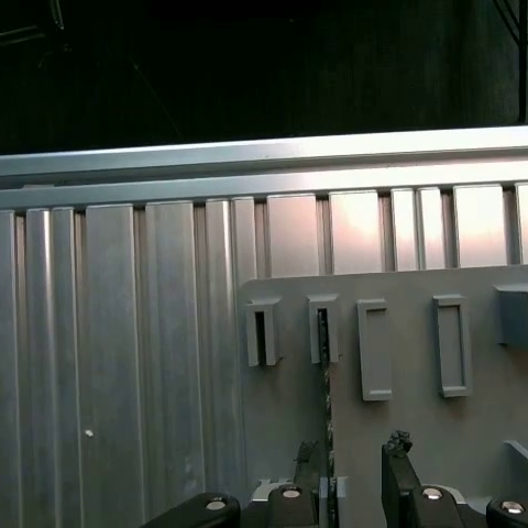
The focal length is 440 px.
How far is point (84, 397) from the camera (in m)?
0.277
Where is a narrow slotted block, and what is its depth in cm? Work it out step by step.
Location: (449, 307)
Edge pixels: (450, 296), (456, 396)
Size in the image = √((456 - 450)² + (396 - 296)²) = 100 px
Physical size ≈ 5.9 cm
Distance = focal length × physical size / size in the image = 440 × 5.9 / 100 = 26.0 cm
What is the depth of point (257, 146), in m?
0.280
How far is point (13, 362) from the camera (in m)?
0.277
